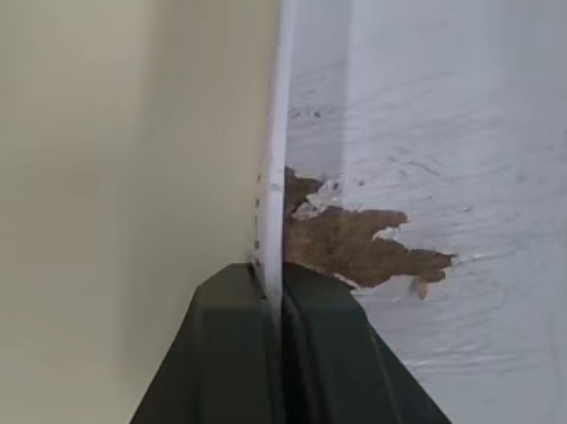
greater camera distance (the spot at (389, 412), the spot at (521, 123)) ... the spot at (521, 123)
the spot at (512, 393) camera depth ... 5 in
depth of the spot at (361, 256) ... 4 in
